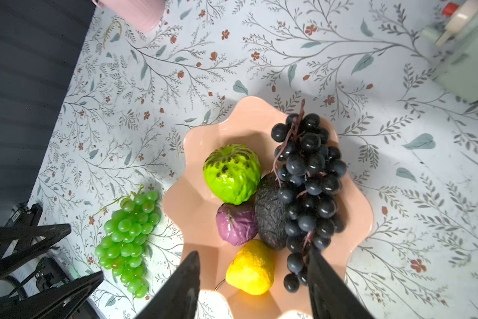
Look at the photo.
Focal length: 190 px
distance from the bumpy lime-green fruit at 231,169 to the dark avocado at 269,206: 6.0 centimeters
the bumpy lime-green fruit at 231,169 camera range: 22.0 centimeters
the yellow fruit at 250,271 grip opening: 5.0 centimeters
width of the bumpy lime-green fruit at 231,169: 7.0 centimeters
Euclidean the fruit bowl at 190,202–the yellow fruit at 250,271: 12.2 centimeters
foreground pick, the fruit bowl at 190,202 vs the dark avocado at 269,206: the dark avocado
